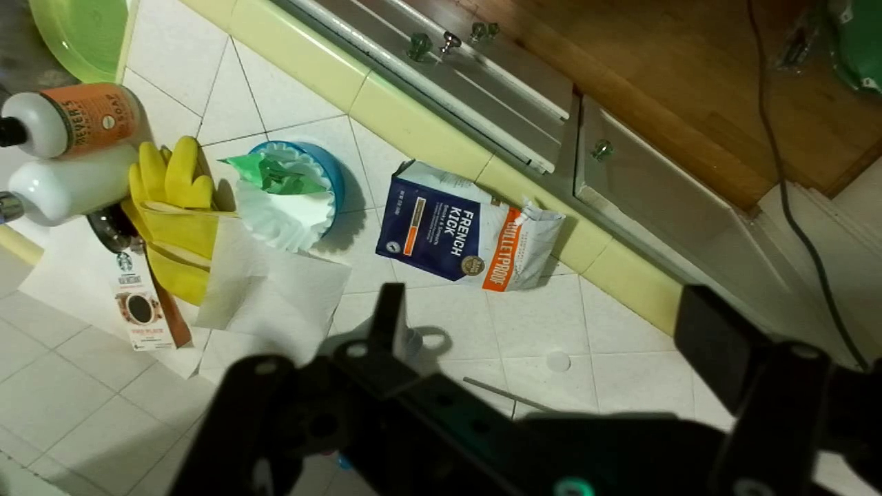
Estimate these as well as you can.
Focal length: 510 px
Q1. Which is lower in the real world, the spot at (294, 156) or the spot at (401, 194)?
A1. the spot at (294, 156)

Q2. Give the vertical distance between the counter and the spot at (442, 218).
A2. 71 millimetres

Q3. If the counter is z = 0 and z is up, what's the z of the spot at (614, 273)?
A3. 0 millimetres

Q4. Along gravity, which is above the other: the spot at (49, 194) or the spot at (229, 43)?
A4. the spot at (49, 194)

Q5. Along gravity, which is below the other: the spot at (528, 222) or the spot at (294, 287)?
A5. the spot at (294, 287)

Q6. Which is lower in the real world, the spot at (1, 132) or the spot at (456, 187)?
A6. the spot at (456, 187)

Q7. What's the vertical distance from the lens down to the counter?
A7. 511 millimetres

